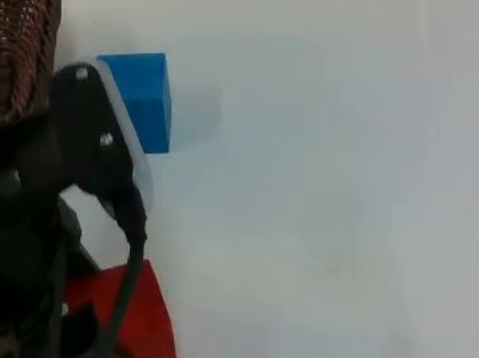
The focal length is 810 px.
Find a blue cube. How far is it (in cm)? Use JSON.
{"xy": [141, 78], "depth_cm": 54.6}
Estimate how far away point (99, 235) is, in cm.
52.4
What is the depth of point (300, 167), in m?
0.554
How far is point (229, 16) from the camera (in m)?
0.674
